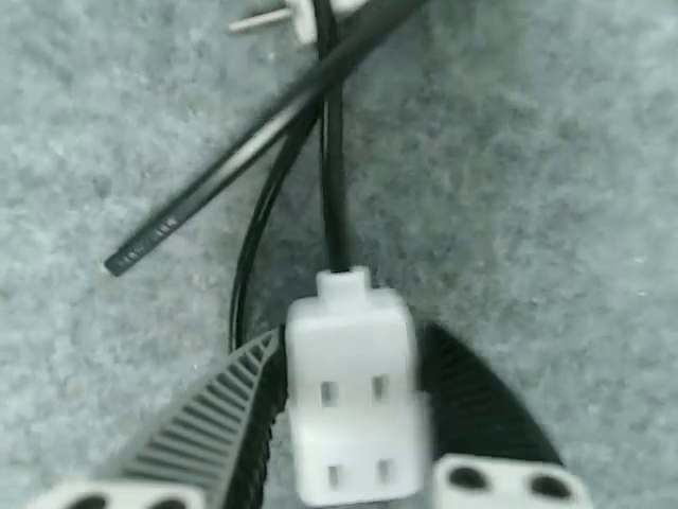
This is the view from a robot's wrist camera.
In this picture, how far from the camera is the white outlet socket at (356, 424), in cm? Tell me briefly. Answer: I'd say 10.9 centimetres.
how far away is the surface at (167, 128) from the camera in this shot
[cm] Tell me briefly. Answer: Its depth is about 11.2 centimetres.
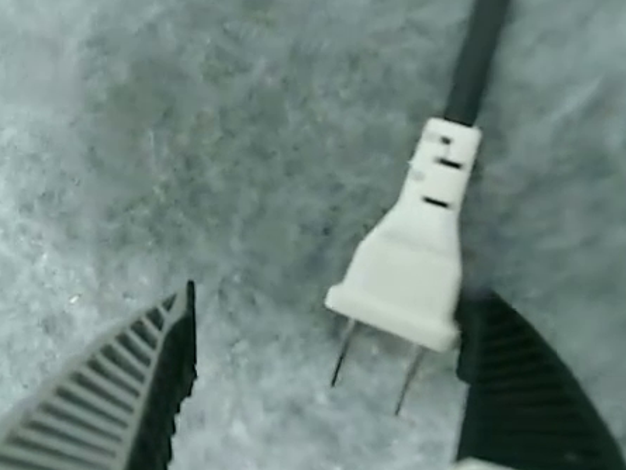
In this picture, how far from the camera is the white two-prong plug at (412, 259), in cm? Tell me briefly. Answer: I'd say 11.5 centimetres.
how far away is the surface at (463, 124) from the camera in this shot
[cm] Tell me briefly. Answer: Its depth is about 11.3 centimetres.
